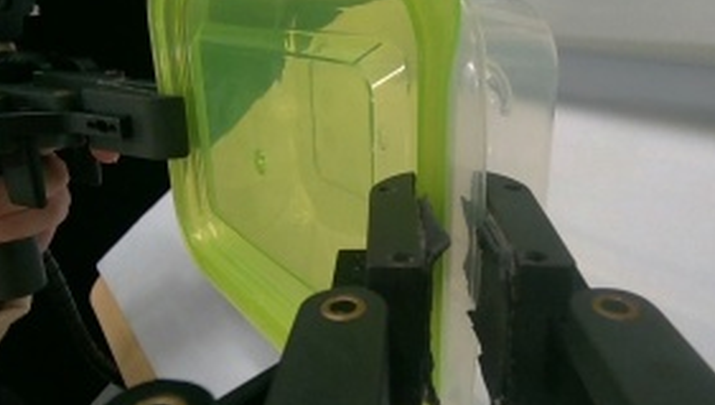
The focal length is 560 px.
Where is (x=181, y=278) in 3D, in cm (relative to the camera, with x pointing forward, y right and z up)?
(40.8, -12.5, -5.4)

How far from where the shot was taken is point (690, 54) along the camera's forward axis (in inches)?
9.80

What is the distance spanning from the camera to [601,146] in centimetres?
26.0

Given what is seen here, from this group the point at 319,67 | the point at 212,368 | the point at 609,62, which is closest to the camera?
the point at 319,67

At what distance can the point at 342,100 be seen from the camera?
162 mm

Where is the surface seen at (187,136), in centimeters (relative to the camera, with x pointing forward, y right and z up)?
(23.9, -7.2, 2.8)

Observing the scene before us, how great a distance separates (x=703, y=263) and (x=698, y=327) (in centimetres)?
2.6

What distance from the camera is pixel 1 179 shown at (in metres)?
0.254

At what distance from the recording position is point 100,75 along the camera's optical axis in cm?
24.9

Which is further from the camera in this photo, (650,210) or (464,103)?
(650,210)

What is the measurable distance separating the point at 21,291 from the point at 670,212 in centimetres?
30.5

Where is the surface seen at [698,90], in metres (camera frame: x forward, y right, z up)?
(0.245, 0.160, 0.052)

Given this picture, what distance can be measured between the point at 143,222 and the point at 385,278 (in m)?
0.470

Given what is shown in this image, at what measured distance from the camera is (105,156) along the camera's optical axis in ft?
0.839

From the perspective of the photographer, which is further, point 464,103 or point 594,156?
point 594,156

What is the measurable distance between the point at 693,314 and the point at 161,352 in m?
0.307

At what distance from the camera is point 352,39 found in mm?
148

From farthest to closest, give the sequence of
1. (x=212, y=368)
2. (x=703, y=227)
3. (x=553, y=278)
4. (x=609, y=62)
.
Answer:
(x=212, y=368) → (x=609, y=62) → (x=703, y=227) → (x=553, y=278)

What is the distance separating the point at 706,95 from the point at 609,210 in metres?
0.072

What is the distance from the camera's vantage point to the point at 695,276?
0.650 ft

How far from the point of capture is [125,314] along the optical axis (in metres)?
0.421

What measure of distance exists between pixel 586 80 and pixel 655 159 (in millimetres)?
72
